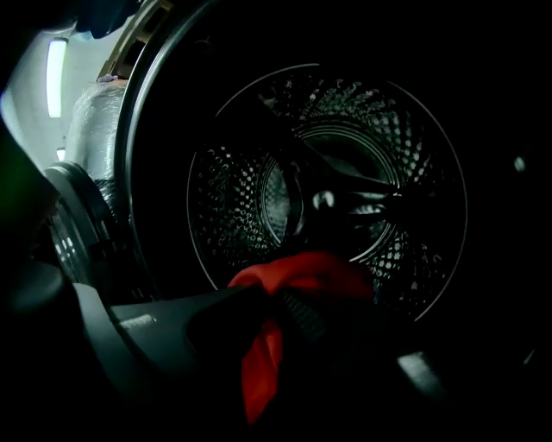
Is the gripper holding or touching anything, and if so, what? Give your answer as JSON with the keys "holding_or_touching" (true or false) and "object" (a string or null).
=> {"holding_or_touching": true, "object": "red cloth"}
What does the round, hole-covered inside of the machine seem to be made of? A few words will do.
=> Shiny metal, probably steel
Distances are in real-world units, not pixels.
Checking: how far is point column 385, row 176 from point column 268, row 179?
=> 40.4 cm
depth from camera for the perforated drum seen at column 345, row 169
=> 36.4 cm
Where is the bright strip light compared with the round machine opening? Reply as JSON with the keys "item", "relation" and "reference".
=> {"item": "strip light", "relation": "to the upper left of", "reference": "round machine opening"}
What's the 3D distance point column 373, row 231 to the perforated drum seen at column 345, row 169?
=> 22.3 cm
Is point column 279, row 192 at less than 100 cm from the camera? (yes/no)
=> yes
